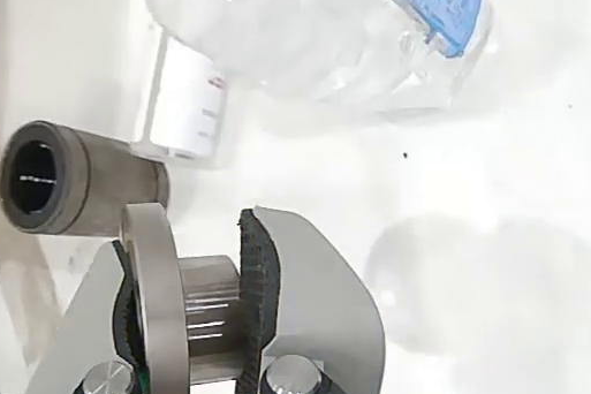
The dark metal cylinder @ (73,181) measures 4.7 cm across.
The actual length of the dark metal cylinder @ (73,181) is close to 8.0 cm.
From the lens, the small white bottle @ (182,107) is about 25.3 cm away.
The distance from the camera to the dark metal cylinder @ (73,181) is 24.1 cm.
